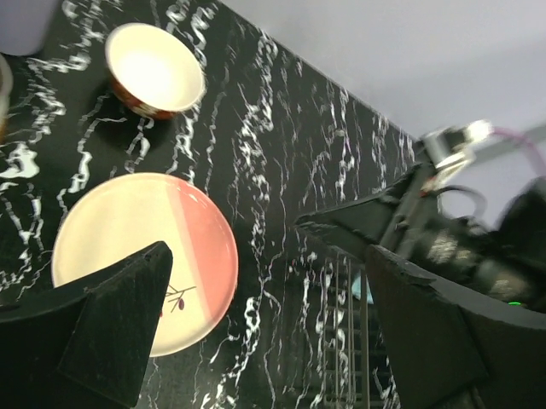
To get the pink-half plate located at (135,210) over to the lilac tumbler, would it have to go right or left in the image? Left
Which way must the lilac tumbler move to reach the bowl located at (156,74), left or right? Right
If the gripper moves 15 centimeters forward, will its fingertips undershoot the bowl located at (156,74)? Yep
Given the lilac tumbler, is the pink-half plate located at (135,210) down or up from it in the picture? Down
